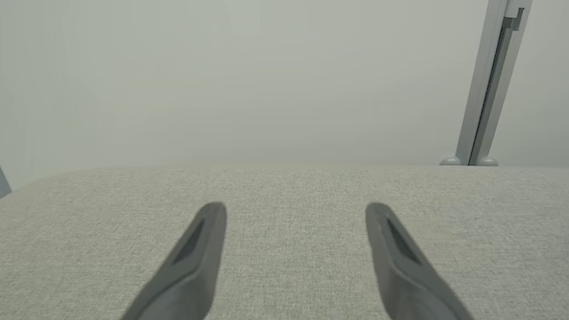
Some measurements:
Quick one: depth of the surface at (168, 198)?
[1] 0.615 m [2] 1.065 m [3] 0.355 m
[3]
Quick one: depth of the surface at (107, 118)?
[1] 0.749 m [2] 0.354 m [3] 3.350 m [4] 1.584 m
[1]
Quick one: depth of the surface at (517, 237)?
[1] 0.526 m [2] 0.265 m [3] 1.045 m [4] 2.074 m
[2]
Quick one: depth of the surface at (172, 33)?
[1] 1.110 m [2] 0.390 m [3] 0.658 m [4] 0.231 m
[3]
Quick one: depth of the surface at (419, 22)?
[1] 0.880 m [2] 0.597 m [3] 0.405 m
[2]
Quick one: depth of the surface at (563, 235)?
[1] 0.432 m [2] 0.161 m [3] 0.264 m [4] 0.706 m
[3]
